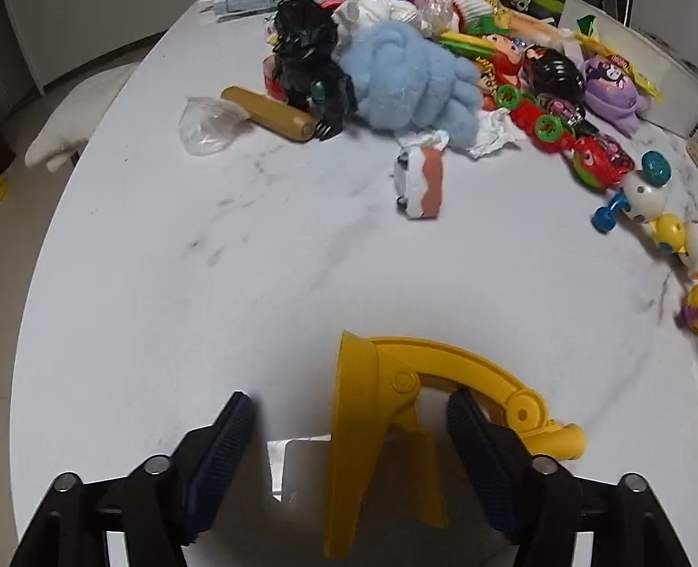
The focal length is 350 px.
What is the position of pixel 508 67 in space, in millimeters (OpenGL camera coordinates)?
(130, 182, -224)

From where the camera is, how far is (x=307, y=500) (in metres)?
0.101

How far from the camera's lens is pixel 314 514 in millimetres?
98

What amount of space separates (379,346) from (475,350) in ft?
0.147

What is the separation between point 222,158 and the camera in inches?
7.36

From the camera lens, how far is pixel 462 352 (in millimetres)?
113

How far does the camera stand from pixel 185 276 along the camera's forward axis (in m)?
0.145

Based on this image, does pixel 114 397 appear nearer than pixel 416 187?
Yes

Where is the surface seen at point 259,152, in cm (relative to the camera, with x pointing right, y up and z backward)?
(-5.2, 7.7, -18.8)

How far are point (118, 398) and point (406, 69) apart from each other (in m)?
0.208

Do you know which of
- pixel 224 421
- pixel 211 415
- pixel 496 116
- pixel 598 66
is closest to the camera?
pixel 224 421

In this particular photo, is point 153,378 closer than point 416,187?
Yes

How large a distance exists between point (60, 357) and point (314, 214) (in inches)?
5.73

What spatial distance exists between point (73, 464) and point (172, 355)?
0.072 m

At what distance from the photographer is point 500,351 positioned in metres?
0.130

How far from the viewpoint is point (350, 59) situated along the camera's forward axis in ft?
0.541

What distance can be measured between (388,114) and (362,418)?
160 millimetres

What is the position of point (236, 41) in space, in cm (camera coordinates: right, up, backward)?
(-12.5, 27.4, -30.2)

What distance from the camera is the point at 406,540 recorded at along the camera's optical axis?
93 millimetres

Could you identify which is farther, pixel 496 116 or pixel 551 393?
pixel 496 116

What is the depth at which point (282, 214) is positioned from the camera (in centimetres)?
16.3

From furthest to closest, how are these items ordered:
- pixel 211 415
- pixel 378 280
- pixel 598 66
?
pixel 598 66, pixel 378 280, pixel 211 415

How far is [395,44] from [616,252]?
0.174 meters
